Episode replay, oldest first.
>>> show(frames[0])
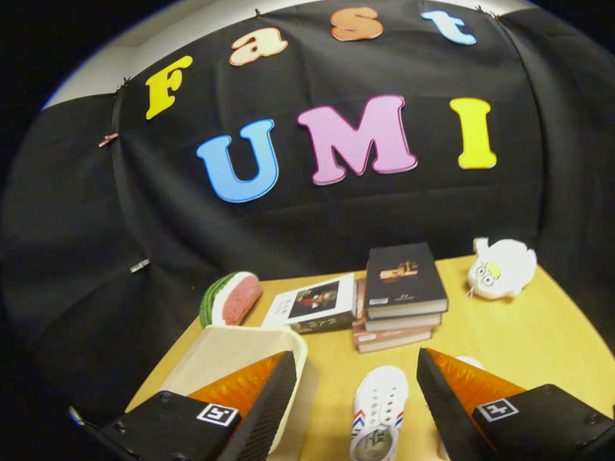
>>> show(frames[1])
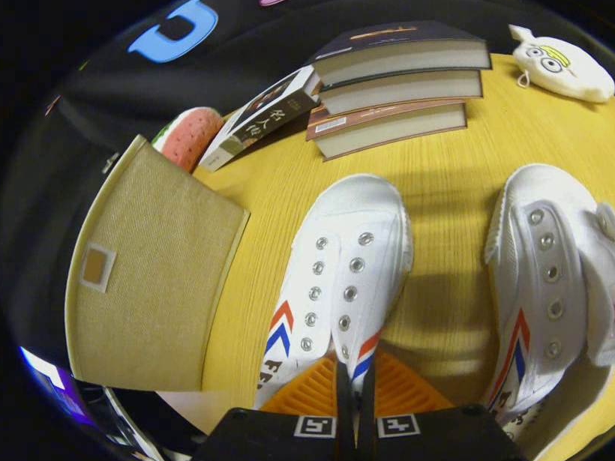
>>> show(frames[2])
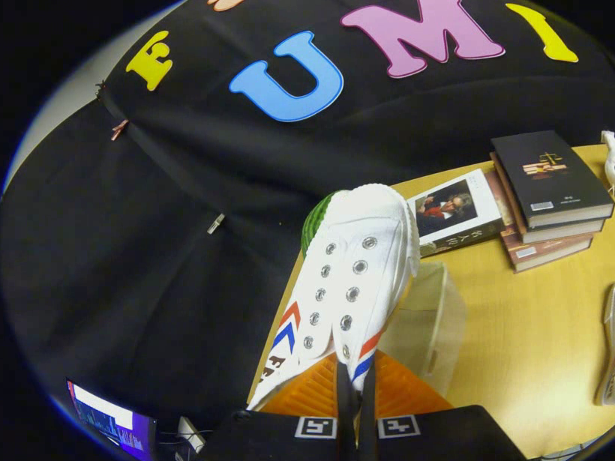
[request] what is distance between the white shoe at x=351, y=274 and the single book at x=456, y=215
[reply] roughly 38.7 cm
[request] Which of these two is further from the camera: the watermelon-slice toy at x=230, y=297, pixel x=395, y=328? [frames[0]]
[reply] The watermelon-slice toy at x=230, y=297 lies farther out.
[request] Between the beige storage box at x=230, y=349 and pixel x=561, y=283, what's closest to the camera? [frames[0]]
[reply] The beige storage box at x=230, y=349 is closest.
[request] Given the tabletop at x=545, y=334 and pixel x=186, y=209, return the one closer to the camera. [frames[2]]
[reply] That's the tabletop at x=545, y=334.
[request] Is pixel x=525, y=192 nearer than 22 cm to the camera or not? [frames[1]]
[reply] yes
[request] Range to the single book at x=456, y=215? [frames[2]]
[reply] 41.7 cm, roughly.
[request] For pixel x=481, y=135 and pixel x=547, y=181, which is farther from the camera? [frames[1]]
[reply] pixel x=481, y=135
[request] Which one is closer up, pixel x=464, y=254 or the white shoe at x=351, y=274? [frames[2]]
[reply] the white shoe at x=351, y=274
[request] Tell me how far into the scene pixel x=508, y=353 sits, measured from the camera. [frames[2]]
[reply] That's 23.3 cm.
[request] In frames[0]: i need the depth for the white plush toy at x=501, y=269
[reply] Somewhere near 45.3 cm.
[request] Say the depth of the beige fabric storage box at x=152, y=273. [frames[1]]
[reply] Its depth is about 20.4 cm.
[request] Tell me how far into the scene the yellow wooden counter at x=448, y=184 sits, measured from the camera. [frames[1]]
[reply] That's 18.8 cm.
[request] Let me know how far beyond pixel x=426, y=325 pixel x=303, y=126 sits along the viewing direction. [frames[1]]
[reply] Looks like 21.0 cm.
